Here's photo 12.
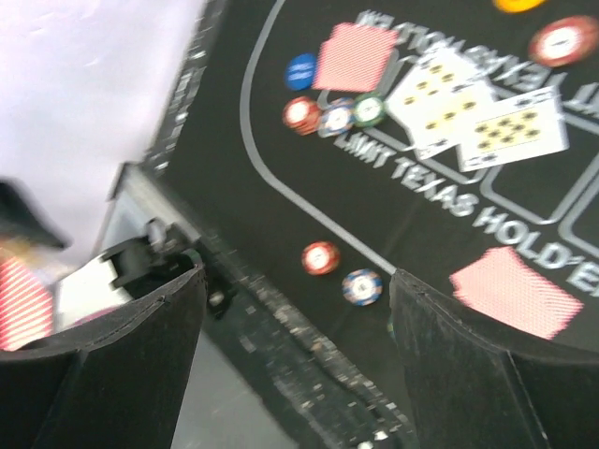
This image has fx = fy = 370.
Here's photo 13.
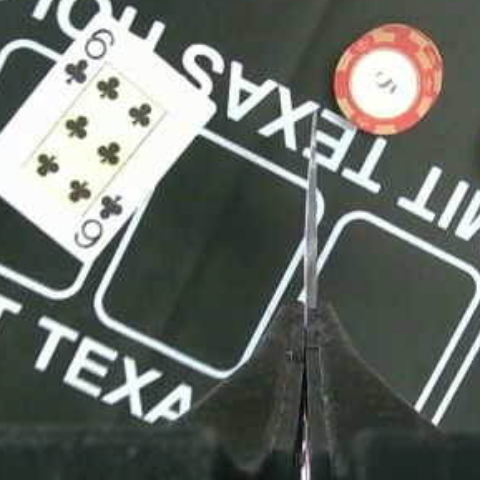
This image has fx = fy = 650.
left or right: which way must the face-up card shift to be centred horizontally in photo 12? Left.
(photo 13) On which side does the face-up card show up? Left.
